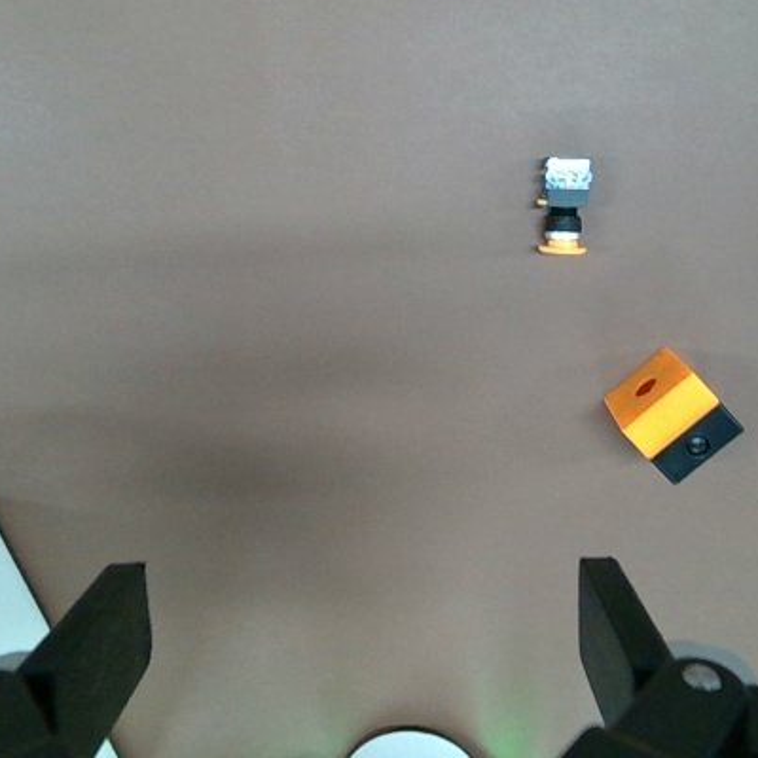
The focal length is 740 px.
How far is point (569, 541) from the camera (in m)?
0.678
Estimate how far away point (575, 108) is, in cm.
59.1
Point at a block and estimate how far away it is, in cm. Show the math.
Position in the image: (669, 415)
Edge pixels: (635, 373), (708, 460)
Apparent size = sqrt((708 - 635)**2 + (460 - 373)**2) = 114 px
True size ~ 9.0 cm
Depth = focal length * true size / apparent size = 740 * 9.0 / 114 = 58.4 cm
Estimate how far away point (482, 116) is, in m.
0.596
